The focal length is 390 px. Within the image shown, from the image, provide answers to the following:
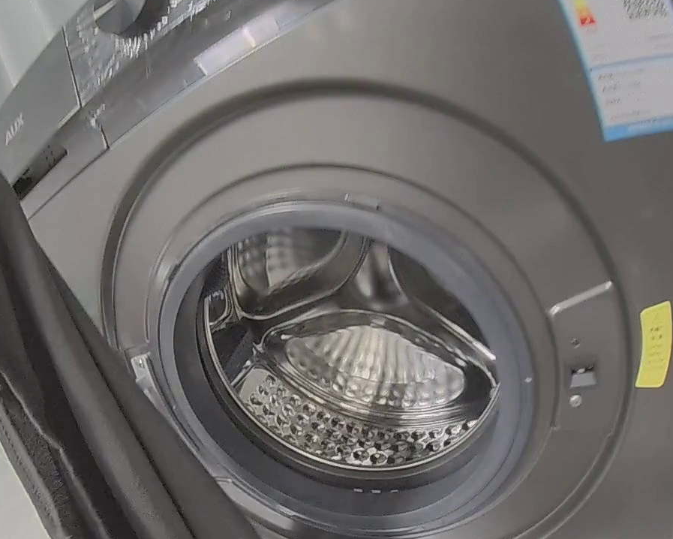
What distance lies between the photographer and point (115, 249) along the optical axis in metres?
0.318

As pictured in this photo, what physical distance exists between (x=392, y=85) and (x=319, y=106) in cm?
4.5

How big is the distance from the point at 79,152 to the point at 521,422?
39.6 centimetres

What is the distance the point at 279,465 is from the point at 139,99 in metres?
0.387

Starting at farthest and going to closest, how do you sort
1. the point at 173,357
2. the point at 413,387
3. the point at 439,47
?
1. the point at 413,387
2. the point at 173,357
3. the point at 439,47

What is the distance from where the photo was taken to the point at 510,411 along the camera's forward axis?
0.846 ft

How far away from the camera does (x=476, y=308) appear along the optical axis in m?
0.245

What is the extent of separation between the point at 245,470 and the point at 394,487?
163mm

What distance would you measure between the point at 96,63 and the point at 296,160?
16.9 cm

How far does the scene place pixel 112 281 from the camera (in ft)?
1.093

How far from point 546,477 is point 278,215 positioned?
0.277m

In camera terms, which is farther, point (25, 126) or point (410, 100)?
point (25, 126)

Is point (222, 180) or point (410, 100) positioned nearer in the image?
point (410, 100)

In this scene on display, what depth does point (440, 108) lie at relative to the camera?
0.218m

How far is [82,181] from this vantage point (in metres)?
0.292

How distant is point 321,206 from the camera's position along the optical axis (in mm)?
254

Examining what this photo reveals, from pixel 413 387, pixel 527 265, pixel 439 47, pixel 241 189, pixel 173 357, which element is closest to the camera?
pixel 439 47

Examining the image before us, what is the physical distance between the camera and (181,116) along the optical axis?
25.2cm

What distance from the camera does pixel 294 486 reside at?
0.382 meters

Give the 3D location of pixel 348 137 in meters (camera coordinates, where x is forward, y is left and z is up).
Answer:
(0.243, -0.009, 0.080)

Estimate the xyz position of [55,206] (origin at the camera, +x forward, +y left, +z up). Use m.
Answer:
(0.310, 0.256, 0.072)

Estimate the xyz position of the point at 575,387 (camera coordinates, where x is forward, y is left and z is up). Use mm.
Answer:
(243, -162, -68)
